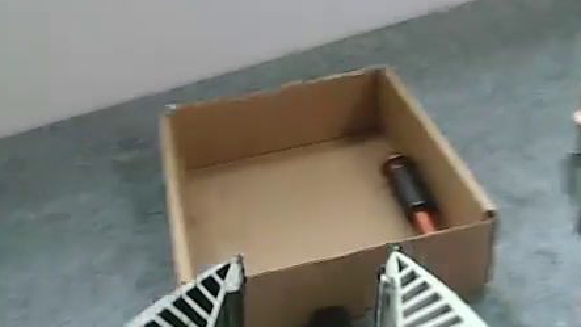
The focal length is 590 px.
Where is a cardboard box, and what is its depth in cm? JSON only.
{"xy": [276, 183], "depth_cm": 38.7}
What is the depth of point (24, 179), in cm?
43.1
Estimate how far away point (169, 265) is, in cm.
34.7
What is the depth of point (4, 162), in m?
0.451
